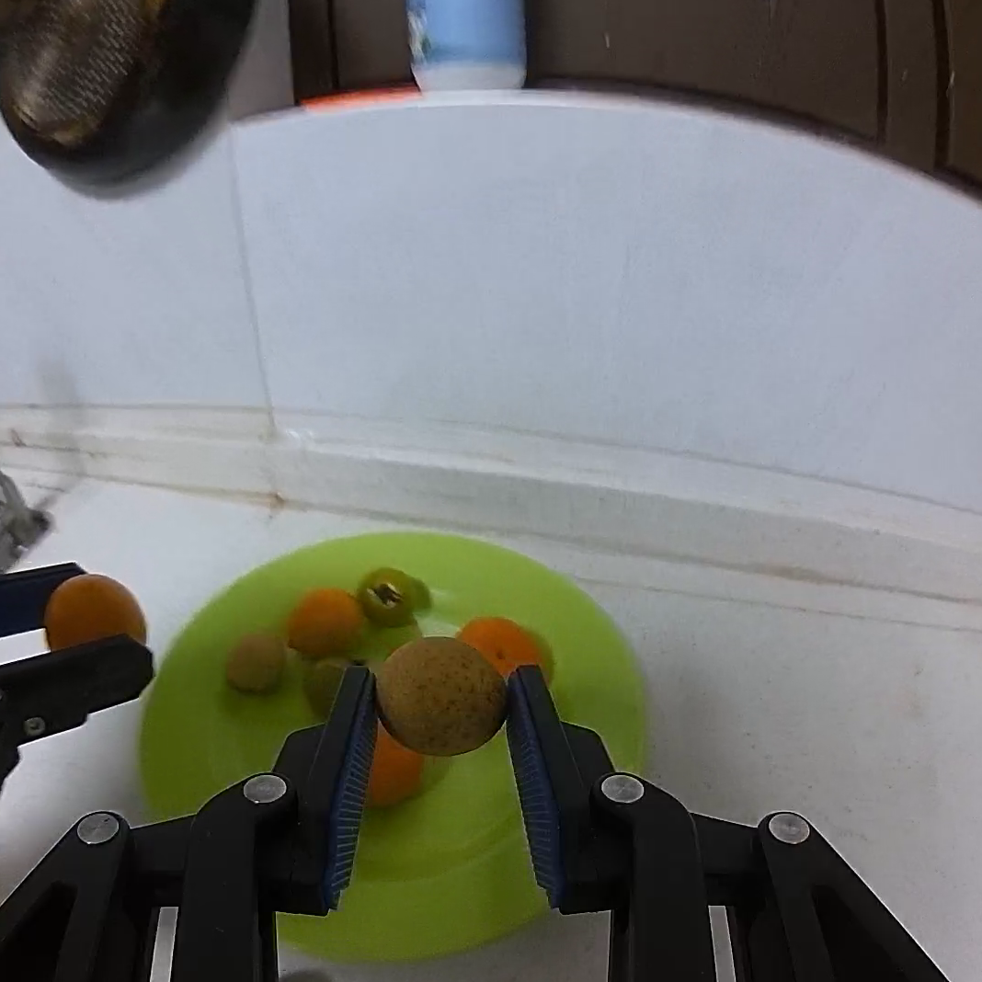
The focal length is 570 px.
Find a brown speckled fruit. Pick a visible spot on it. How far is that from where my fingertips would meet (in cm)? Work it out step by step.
Where the fingertips would meet: at (445, 684), depth: about 12.9 cm
Brown speckled fruit: at (440, 700), depth: about 10.4 cm
Forward = object depth - fingertip depth = 10.4 - 12.9 = -2.5 cm
Right of the fingertips: about -0.1 cm
Down from the fingertips: about -0.4 cm
Distance = sqrt(forward^2 + right^2 + down^2) = sqrt((-2.5)^2 + (-0.1)^2 + (-0.4)^2) = 2.5 cm
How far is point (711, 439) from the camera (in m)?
0.284
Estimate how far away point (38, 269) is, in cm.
32.3
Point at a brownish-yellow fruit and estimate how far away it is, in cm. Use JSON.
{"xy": [256, 662], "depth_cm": 23.9}
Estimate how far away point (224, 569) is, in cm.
32.6
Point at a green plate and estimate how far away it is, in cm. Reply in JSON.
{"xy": [440, 878], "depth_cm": 17.4}
